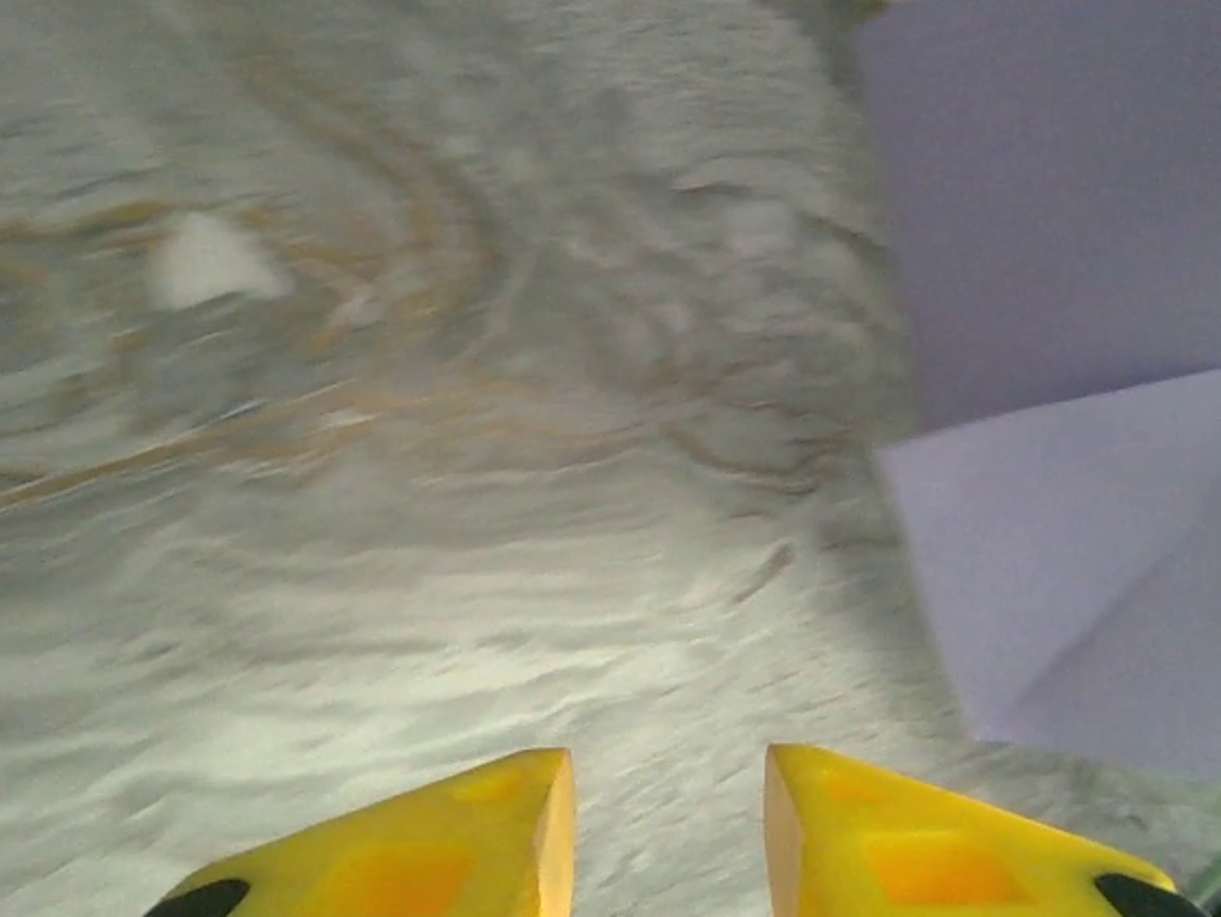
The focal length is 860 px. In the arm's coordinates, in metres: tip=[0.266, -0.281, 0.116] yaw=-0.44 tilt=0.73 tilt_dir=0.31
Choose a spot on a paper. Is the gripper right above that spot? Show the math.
Paper: pixel (1104, 124)
Going straight down, the gripper lands at: (398, 652)
Gap right in the picture ≈ 0.145 m
Gap up in the picture ≈ 0.119 m
Picture right, in the arm's axes = (cos(yaw), sin(yaw)) = (cos(-0.44), sin(-0.44)) = (0.905, -0.426)
Picture up, in the arm's axes = (-sin(yaw), cos(yaw)) = (0.426, 0.905)
Move = gap right * picture right + gap up * picture up = 0.145 * (0.905, -0.426) + 0.119 * (0.426, 0.905) = (0.182, 0.046) m
Goal = tip + move = (0.266, -0.281) + (0.182, 0.046) = (0.448, -0.235) m
Length of the move = sqrt(0.182^2 + 0.046^2) = 0.188 m
Lined up (within 0.02 m)? 0.188 >= 0.02, so no
